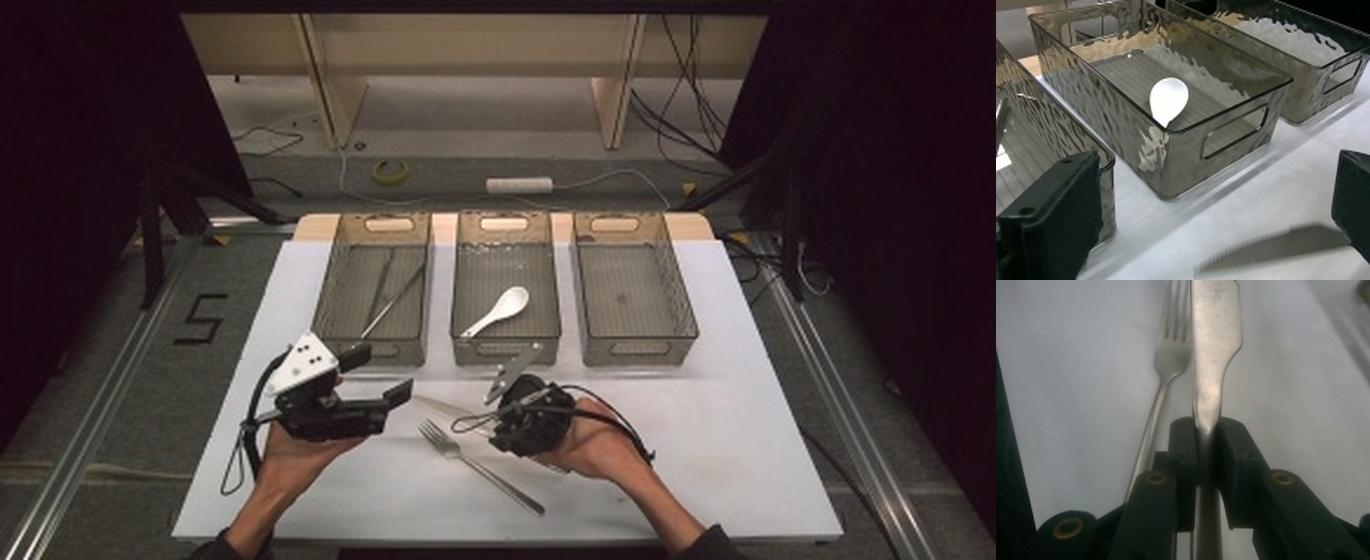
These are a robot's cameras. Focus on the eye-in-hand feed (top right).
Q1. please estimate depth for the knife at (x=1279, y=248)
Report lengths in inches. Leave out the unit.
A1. 9.7

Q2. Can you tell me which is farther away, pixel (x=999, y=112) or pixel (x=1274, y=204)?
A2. pixel (x=999, y=112)

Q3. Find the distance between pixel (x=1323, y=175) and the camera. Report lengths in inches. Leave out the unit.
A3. 12.4

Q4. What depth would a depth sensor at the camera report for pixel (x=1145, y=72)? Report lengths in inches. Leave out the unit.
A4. 17.4

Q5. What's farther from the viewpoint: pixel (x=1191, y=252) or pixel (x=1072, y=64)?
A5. pixel (x=1072, y=64)

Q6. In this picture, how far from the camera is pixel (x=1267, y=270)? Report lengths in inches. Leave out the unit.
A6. 9.2

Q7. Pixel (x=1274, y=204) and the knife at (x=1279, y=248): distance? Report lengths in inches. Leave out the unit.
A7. 1.7

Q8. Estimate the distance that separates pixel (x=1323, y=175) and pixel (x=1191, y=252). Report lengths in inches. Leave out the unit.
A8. 6.3

